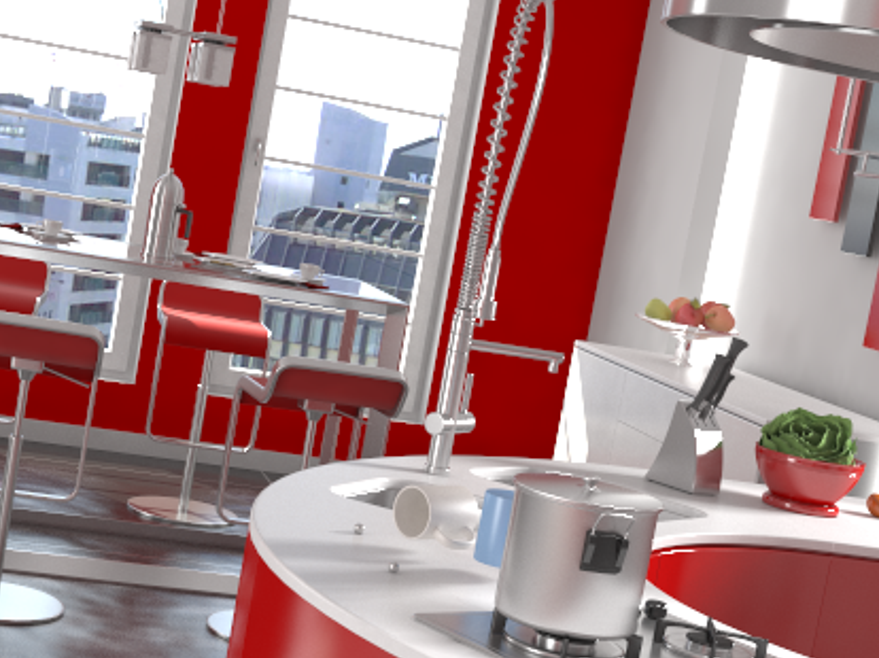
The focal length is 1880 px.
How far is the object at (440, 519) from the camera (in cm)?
276.9
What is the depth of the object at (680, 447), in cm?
389.5
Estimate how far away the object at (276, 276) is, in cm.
595.9
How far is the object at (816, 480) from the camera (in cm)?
390.3
